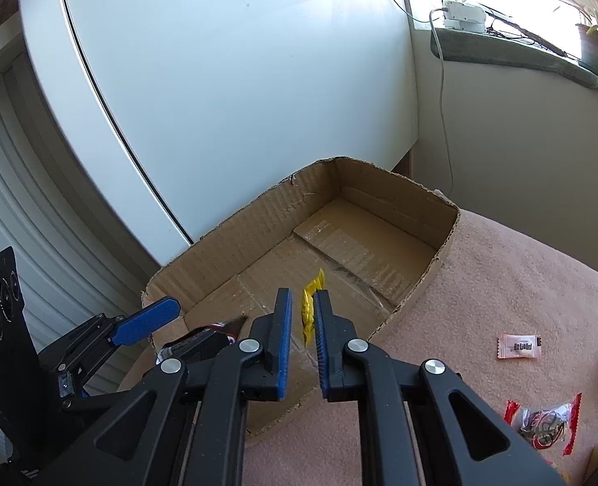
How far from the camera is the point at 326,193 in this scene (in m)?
0.301

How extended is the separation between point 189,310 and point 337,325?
211 mm

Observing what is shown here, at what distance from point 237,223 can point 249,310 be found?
0.087 metres

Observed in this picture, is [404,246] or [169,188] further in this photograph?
[404,246]

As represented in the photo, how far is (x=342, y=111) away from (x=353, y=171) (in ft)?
0.456

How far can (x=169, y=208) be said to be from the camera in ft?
0.712

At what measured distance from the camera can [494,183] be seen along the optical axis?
48.2 cm

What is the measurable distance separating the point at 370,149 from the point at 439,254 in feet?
1.130

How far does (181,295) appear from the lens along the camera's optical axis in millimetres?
238

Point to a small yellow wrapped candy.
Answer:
(310, 306)

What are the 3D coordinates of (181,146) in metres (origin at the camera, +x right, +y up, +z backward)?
(-0.108, 0.088, -0.201)

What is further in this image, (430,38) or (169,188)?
(430,38)

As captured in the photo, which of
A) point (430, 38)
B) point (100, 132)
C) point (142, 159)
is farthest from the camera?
point (430, 38)

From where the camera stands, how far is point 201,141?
0.701 ft

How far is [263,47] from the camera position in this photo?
8.20 inches

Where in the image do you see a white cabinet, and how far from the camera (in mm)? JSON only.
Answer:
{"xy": [216, 97], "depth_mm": 203}

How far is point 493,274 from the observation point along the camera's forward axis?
0.625ft

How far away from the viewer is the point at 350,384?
6.5cm

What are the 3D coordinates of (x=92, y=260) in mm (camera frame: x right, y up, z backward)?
(-297, -29, -272)

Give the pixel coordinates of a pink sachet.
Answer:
[519, 346]
